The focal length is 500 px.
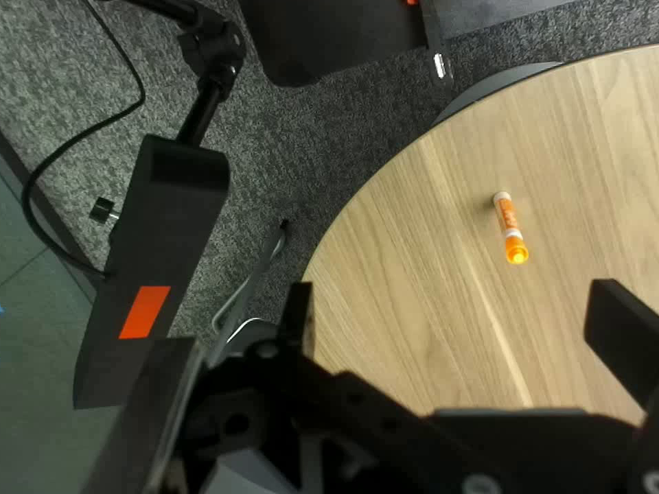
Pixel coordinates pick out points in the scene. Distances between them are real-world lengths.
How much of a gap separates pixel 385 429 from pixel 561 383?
679 mm

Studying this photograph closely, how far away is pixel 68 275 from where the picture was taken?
1.748 meters

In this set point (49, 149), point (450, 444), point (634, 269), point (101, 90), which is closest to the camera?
point (450, 444)

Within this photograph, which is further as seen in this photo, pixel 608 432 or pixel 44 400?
pixel 44 400

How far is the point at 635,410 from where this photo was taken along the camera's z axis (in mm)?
668

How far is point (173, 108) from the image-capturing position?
4.574 feet

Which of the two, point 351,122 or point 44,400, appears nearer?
point 351,122

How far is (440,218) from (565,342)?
24.1cm

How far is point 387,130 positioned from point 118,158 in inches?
30.95

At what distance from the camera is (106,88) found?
139.6 cm

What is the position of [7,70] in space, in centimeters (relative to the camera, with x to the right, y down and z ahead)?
(-86.4, -47.6, 142.2)

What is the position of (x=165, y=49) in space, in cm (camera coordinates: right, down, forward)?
(-41.3, -50.1, 131.2)

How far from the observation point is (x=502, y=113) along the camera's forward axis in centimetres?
50.0

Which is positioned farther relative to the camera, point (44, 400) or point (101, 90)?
point (44, 400)

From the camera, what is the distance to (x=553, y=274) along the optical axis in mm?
582

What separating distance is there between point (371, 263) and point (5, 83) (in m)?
1.326

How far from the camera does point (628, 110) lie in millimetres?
473

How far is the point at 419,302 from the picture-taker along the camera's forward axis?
0.642 metres

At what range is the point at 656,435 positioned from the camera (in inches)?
2.99

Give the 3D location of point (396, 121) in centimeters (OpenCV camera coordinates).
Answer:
(17.6, -32.9, 130.5)

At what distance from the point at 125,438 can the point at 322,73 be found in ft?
1.475

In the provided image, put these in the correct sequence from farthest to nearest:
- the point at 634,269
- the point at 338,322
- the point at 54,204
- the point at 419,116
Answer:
the point at 54,204, the point at 419,116, the point at 338,322, the point at 634,269

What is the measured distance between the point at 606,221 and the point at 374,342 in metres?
0.327
